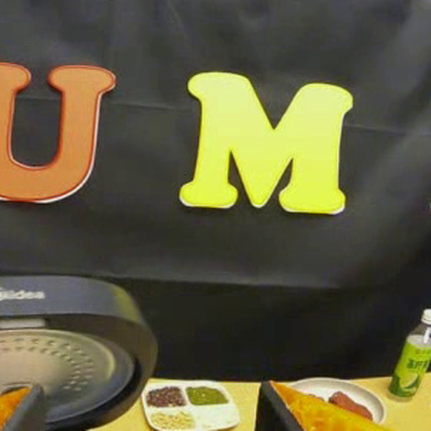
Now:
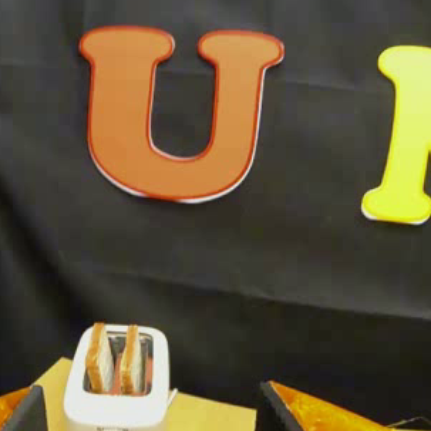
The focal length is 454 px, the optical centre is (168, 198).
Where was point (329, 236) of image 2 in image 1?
[159, 222]
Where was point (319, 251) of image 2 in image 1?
[151, 235]
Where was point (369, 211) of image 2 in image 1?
[186, 200]
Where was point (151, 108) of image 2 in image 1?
[10, 128]
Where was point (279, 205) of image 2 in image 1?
[117, 200]
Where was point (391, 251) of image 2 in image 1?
[213, 231]
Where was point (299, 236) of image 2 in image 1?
[131, 225]
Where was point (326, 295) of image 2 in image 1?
[159, 271]
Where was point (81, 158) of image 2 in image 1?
out of view
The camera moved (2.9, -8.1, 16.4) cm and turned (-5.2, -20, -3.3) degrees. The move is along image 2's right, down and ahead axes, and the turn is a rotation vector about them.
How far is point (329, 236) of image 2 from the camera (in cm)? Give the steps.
Same point in image 1: (159, 222)
Lens distortion: too large to triangulate
Estimated depth: about 64.9 cm
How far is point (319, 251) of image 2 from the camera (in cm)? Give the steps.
Same point in image 1: (151, 235)
Lens distortion: too large to triangulate
Estimated depth: about 65.7 cm
